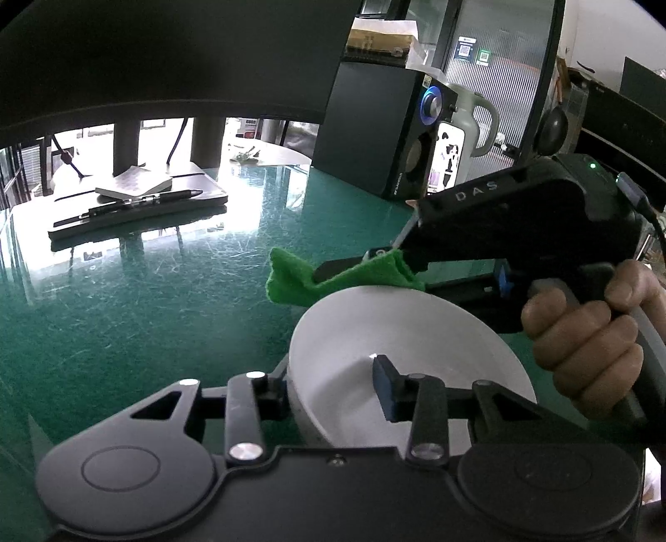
**Question:** ok so pixel (263,199) and pixel (211,472), which one is further away from the camera in this shot
Return JSON.
**Answer:** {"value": "pixel (263,199)"}

**Question:** ok so pixel (182,406) and pixel (263,227), which one is further away from the camera in this shot
Return JSON.
**Answer:** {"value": "pixel (263,227)"}

**Question:** ok so pixel (245,132) and pixel (203,331), which one is further away from the camera in this shot
Return JSON.
**Answer:** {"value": "pixel (245,132)"}

**Question:** What's the distance to pixel (495,347) from the camera position in cm? Return JSON.
**Answer:** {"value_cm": 15}

